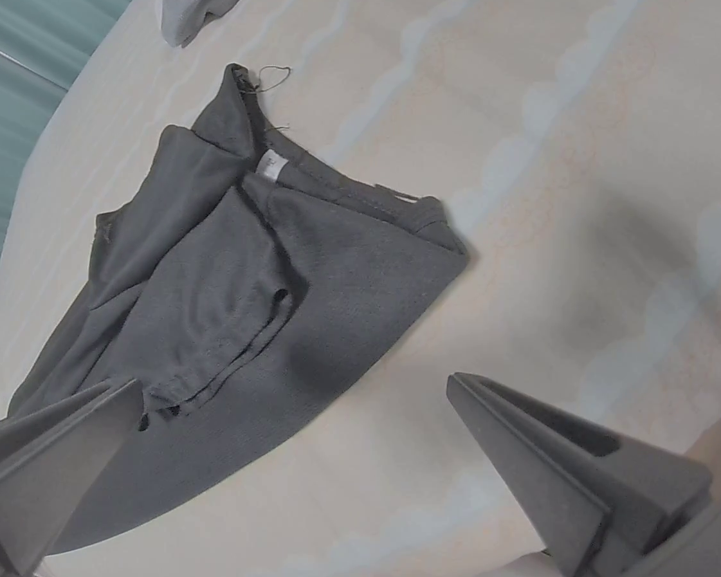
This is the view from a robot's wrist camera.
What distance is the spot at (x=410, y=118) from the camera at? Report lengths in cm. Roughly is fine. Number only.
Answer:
14
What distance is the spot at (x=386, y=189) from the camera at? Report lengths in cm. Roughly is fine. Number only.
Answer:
14
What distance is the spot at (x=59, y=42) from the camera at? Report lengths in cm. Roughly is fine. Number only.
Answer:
79
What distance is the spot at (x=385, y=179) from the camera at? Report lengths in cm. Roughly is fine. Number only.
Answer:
14
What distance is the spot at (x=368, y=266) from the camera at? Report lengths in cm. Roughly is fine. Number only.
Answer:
14
